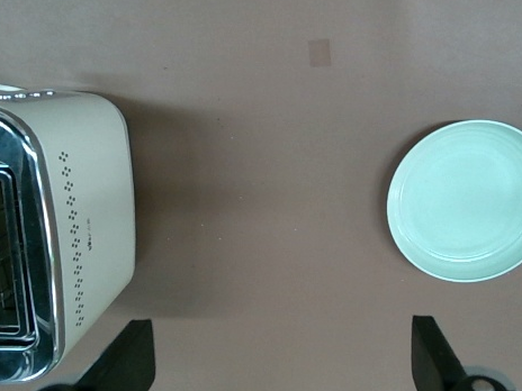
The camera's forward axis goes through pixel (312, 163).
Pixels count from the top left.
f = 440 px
**Output the position of the toaster minus the position of the fingertips, along camera axes x right, y down, z forward, in centimetres.**
(-20.5, -3.9, 18.1)

